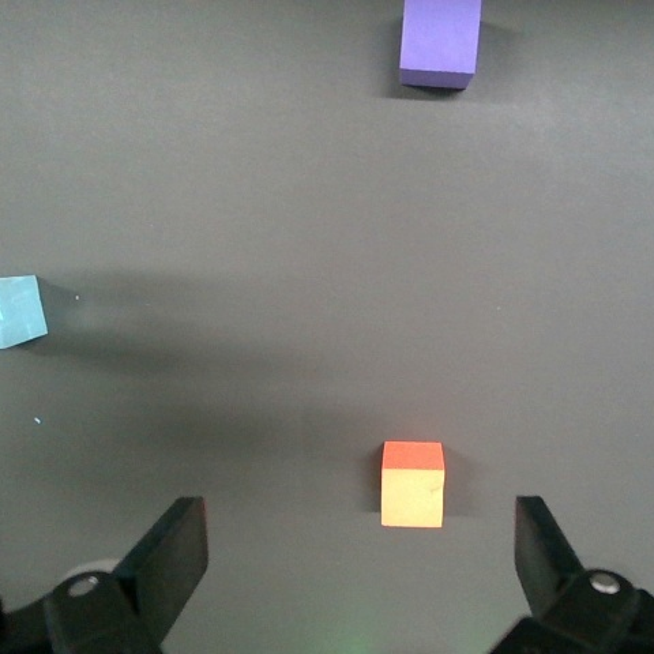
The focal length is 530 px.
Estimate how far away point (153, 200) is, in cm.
51.5
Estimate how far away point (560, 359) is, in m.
0.534
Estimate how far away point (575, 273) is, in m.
0.515
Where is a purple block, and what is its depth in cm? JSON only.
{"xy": [440, 27], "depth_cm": 42.0}
